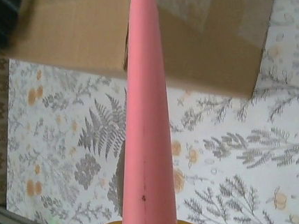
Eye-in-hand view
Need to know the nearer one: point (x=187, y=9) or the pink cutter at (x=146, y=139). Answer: pink cutter at (x=146, y=139)
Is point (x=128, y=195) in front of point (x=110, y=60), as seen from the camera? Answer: yes
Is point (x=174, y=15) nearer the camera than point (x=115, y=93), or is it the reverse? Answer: point (x=174, y=15)
